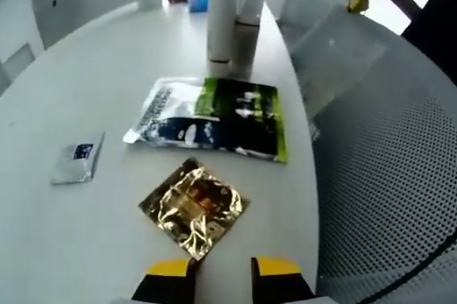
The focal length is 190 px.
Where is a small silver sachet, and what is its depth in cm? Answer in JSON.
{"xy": [78, 157], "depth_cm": 15.8}
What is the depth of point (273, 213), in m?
0.141
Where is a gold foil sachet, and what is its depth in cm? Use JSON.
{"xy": [193, 205], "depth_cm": 14.2}
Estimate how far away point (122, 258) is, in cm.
11.9
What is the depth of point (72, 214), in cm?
13.1
